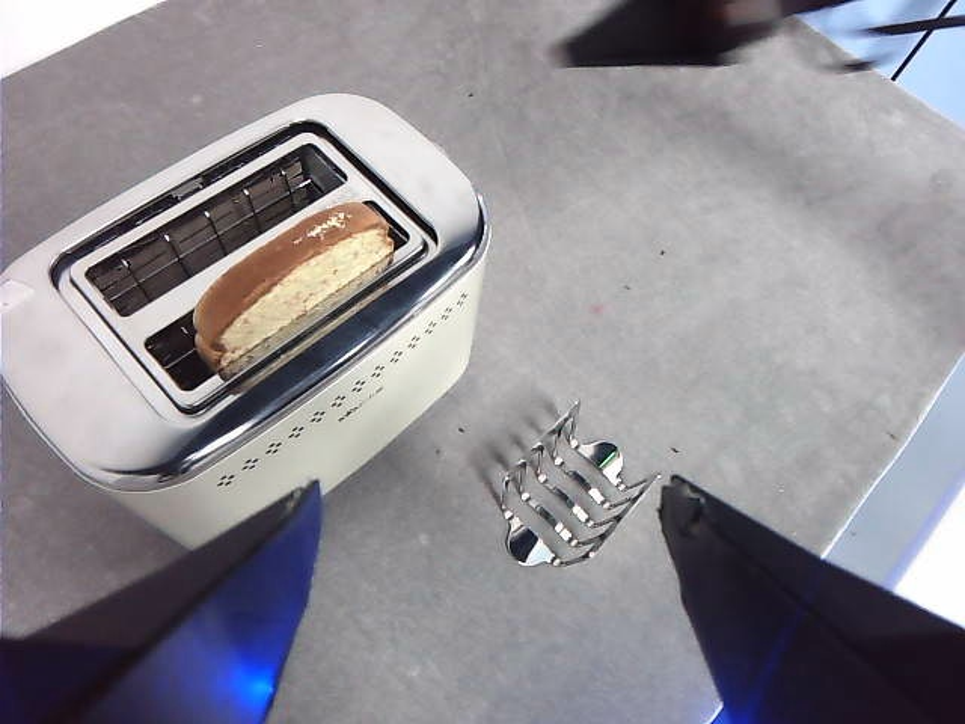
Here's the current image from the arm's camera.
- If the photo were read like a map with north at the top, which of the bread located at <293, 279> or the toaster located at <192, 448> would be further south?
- The toaster
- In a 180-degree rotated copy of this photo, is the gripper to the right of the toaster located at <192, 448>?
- No
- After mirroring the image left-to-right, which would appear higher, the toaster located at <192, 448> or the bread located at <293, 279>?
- The bread
